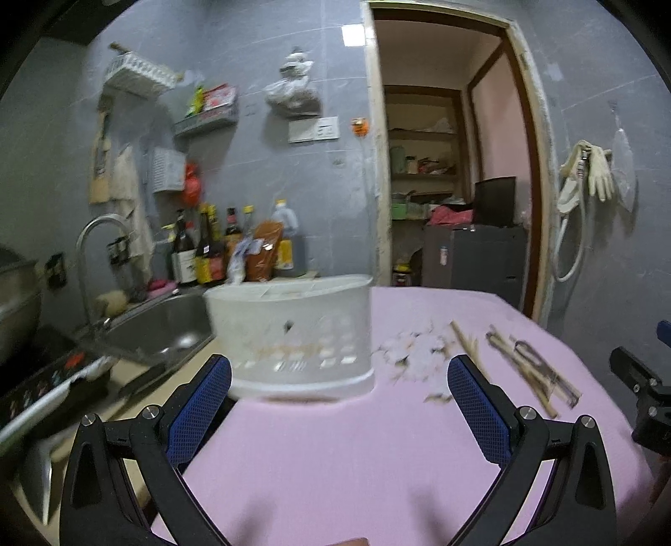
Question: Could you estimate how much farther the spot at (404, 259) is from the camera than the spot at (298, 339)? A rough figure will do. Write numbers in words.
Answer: One thousand eight hundred fifty-three millimetres

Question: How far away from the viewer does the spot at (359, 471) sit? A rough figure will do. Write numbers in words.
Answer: One hundred seventy-one millimetres

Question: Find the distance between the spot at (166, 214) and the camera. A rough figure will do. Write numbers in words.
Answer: Seven hundred sixty-two millimetres

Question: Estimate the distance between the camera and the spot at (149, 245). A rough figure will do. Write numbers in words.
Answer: Six hundred twenty-six millimetres

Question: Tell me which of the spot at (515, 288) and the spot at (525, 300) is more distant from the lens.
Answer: The spot at (515, 288)

